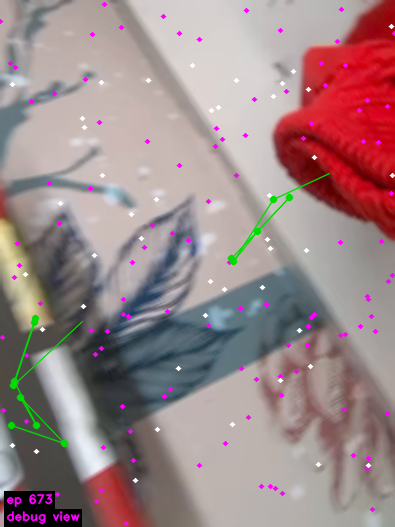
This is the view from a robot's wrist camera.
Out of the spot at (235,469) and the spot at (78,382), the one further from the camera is the spot at (235,469).
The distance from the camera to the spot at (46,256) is 52.7 centimeters.
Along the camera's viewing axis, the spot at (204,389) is 52.6 centimeters out.
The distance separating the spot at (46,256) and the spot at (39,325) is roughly 22.1 centimeters.
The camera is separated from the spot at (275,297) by 61.3 centimeters.
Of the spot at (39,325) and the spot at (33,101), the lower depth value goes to the spot at (39,325).
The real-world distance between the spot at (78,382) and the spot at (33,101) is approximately 43.6 centimeters.
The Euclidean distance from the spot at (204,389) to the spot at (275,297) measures 15.2 centimeters.
